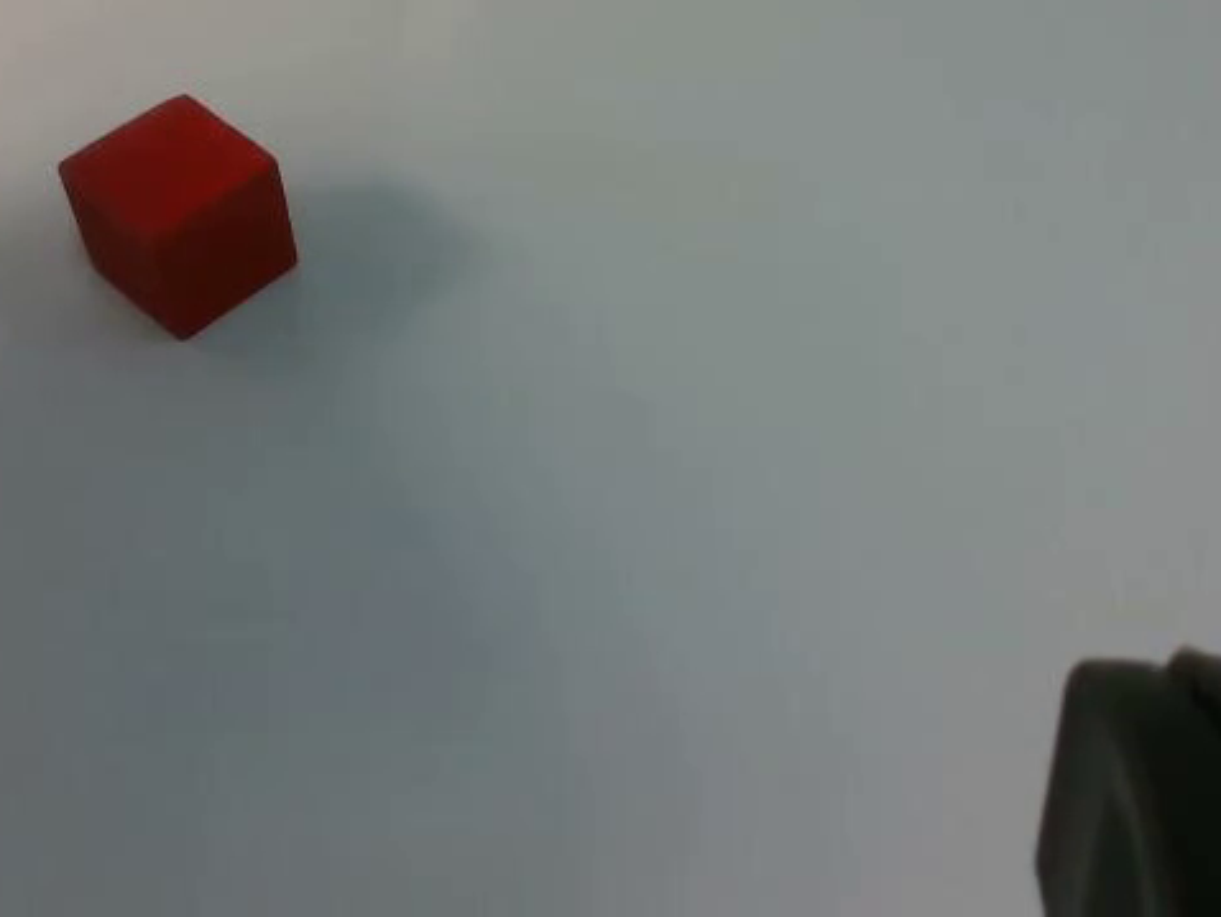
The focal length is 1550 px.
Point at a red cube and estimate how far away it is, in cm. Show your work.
Pixel: (174, 195)
Edges: (126, 125), (242, 300)
Size in the image = √((242 − 126)² + (300 − 125)²) = 210 px
Actual size ≈ 6.6 cm
Depth = focal length × actual size / size in the image = 1550 × 6.6 / 210 = 48.7 cm
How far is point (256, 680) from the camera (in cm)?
42.8
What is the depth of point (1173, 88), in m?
0.587
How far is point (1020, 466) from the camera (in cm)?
47.3
